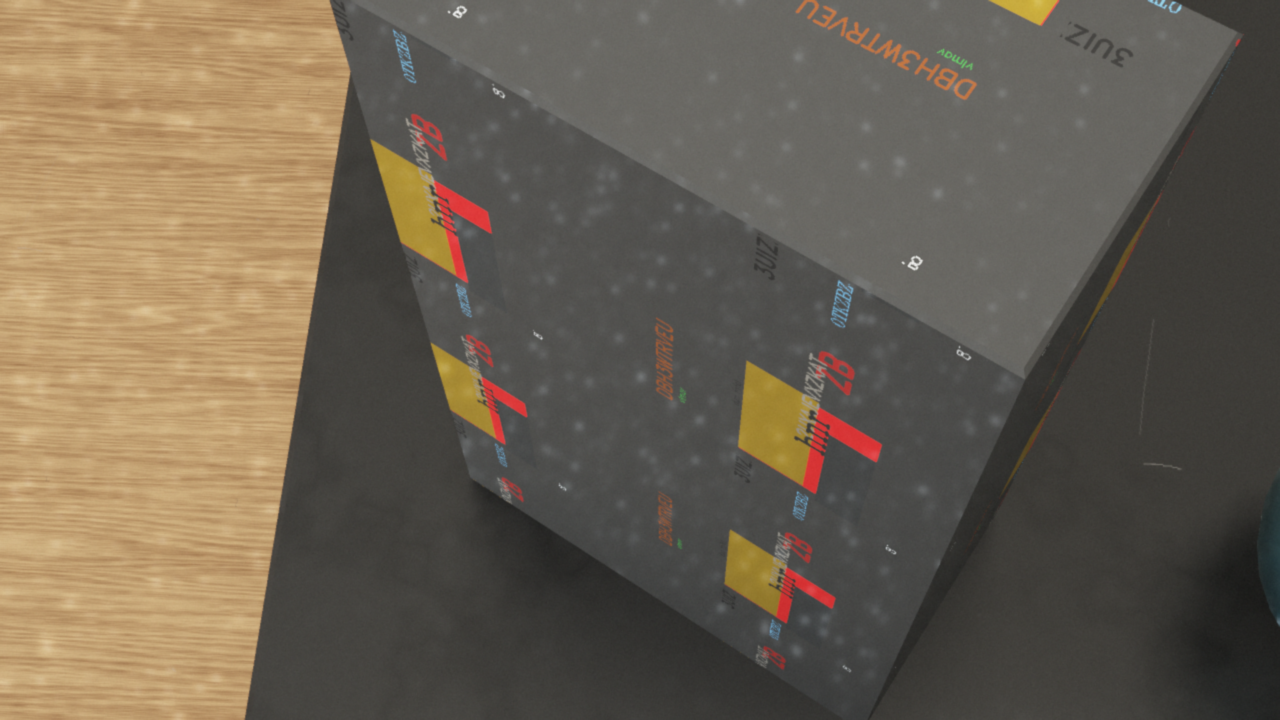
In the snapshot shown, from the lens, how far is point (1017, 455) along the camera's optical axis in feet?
0.931

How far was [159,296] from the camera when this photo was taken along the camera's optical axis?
1329 millimetres

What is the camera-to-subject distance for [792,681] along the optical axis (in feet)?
1.108

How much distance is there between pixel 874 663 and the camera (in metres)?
0.296

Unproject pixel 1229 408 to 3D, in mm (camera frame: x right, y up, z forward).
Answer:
(138, -11, 369)

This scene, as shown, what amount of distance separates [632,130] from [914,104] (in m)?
0.036

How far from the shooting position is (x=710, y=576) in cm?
31.4

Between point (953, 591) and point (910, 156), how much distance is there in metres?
0.177

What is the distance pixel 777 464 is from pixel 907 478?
0.029 metres

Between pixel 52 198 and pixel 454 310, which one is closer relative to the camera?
pixel 454 310

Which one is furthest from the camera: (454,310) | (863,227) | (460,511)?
(460,511)

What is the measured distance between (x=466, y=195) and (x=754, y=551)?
3.55 inches

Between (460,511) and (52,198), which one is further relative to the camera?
(52,198)

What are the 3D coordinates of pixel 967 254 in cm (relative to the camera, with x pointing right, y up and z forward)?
(3.9, 1.3, 18.9)

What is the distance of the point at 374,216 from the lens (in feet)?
1.300

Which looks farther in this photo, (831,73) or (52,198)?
(52,198)

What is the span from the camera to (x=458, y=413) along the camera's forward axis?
1.078ft

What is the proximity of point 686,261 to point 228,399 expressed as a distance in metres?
1.129

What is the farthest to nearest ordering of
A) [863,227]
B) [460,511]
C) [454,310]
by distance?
[460,511] → [454,310] → [863,227]

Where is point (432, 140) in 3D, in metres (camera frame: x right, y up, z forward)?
(-0.030, 0.032, 0.228)

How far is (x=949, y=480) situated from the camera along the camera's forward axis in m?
0.215

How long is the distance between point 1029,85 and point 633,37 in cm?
5.1

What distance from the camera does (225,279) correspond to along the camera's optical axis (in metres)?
1.336
